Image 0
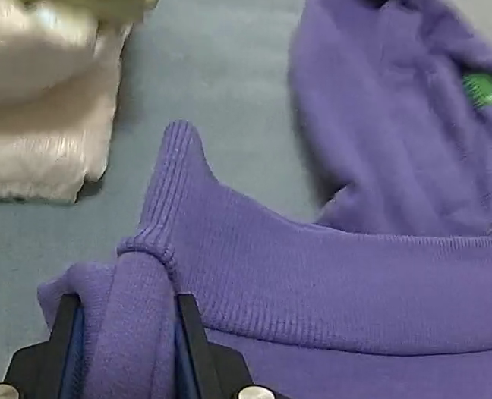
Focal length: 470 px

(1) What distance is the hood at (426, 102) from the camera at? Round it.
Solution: ~28 cm
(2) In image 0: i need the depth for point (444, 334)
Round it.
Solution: ~18 cm
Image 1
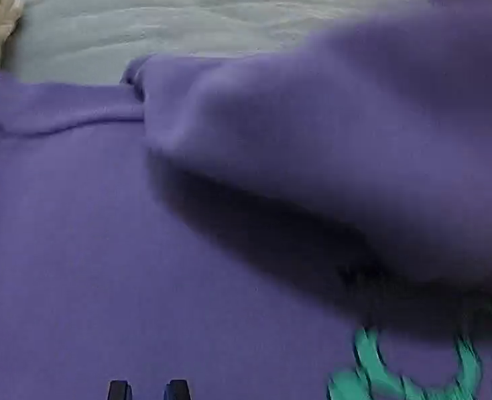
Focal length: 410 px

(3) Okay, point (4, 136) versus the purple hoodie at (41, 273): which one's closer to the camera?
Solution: the purple hoodie at (41, 273)
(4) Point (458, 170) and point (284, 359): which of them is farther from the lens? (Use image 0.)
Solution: point (458, 170)
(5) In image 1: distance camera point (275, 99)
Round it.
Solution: ~15 cm
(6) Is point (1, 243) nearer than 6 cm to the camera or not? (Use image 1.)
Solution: no
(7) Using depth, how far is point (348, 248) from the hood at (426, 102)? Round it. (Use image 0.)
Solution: ~15 cm
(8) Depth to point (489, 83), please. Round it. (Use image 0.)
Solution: ~33 cm
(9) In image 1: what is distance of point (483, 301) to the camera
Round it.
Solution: ~16 cm
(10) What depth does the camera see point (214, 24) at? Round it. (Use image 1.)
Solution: ~38 cm
